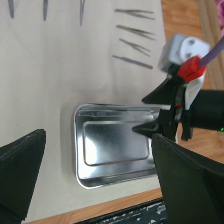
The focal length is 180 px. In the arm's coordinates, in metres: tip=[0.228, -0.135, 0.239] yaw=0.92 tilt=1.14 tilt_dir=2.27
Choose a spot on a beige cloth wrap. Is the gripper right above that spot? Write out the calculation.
Beige cloth wrap: pixel (7, 84)
Spot straight below the gripper: (47, 144)
Error right in the picture ~ -0.082 m
Error up in the picture ~ 0.106 m
Picture right, in the arm's axes = (cos(yaw), sin(yaw)) = (cos(0.92), sin(0.92)) = (0.606, 0.796)
Picture up, in the arm's axes = (-sin(yaw), cos(yaw)) = (-0.796, 0.606)
Move = error right * picture right + error up * picture up = -0.082 * (0.606, 0.796) + 0.106 * (-0.796, 0.606) = (-0.134, -0.001) m
Goal = tip + move = (0.228, -0.135) + (-0.134, -0.001) = (0.094, -0.136) m
Length of the move = sqrt((-0.134)**2 + (-0.001)**2) = 0.134 m
Lined up (within 0.02 m)? 0.134 >= 0.02, so no
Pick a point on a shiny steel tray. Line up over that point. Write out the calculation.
Shiny steel tray: pixel (109, 145)
Spot straight below the gripper: (47, 144)
Error right in the picture ~ 0.136 m
Error up in the picture ~ 0.004 m
Picture right, in the arm's axes = (cos(yaw), sin(yaw)) = (cos(0.92), sin(0.92)) = (0.606, 0.796)
Picture up, in the arm's axes = (-sin(yaw), cos(yaw)) = (-0.796, 0.606)
Move = error right * picture right + error up * picture up = 0.136 * (0.606, 0.796) + 0.004 * (-0.796, 0.606) = (0.079, 0.111) m
Goal = tip + move = (0.228, -0.135) + (0.079, 0.111) = (0.307, -0.024) m
Length of the move = sqrt(0.079**2 + 0.111**2) = 0.136 m
Lined up before the move (within 0.02 m)? 0.136 >= 0.02, so no
